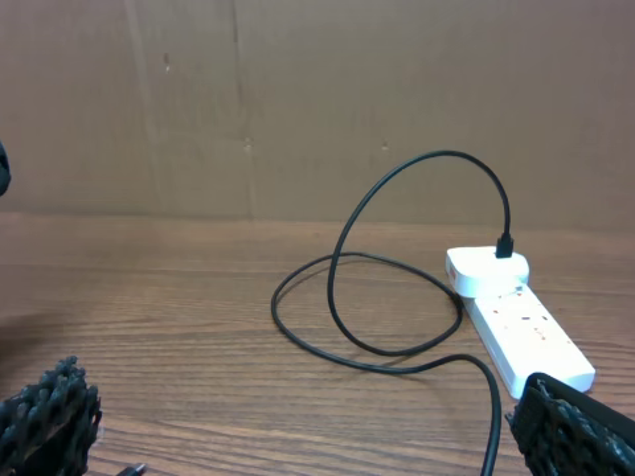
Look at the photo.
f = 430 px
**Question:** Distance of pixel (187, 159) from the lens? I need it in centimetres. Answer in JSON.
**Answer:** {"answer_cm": 62}

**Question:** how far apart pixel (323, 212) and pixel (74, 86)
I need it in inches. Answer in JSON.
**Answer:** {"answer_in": 15}

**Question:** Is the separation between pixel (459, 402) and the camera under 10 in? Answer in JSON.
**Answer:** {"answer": false}

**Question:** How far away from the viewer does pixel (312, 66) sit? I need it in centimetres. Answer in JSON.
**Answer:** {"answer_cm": 55}

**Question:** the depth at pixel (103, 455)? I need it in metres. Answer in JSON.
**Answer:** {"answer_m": 0.29}

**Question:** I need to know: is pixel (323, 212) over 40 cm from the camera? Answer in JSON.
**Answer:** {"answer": true}

